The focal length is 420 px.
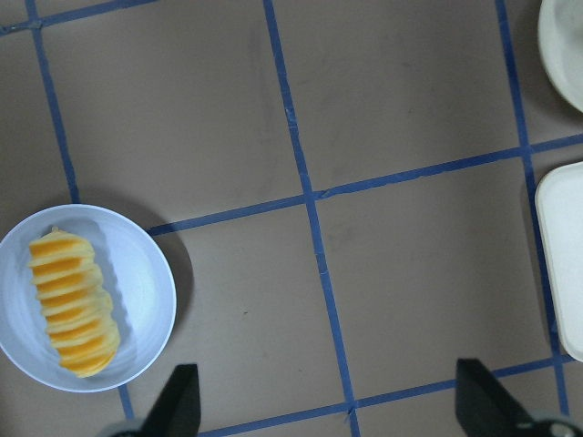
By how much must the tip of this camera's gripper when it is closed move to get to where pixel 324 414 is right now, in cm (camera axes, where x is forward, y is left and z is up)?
(32.0, -2.4, -16.5)

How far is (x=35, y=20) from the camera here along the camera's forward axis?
0.440 m

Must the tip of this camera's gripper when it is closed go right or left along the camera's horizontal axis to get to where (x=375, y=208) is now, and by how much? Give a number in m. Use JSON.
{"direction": "right", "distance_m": 0.078}

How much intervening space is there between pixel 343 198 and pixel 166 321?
23.2 centimetres

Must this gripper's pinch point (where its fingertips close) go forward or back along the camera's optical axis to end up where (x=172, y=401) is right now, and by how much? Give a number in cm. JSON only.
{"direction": "back", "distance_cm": 4.1}

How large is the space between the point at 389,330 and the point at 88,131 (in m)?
0.391

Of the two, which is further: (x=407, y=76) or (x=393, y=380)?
(x=393, y=380)

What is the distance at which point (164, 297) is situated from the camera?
1.505 ft

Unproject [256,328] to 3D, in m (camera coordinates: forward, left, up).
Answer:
(0.471, 0.041, -0.122)

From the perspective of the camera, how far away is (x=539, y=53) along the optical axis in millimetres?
447

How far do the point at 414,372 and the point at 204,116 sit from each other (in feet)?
1.201

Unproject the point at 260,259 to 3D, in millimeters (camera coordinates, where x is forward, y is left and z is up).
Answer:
(464, 36, -44)

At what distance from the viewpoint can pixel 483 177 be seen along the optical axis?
1.504 feet

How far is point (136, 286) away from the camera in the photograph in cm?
46.6

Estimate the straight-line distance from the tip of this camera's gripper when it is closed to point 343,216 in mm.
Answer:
309

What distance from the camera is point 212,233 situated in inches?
18.19

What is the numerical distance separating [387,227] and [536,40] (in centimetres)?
25.2

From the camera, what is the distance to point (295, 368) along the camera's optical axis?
47.5cm

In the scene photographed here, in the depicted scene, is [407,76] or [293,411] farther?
[293,411]

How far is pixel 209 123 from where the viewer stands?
0.451 meters

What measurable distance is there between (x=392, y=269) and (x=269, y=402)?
8.03 inches

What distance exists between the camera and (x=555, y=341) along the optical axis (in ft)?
1.560

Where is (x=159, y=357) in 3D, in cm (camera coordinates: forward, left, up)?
(47.5, 15.0, -15.6)

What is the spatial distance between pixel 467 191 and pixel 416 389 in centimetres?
22.9
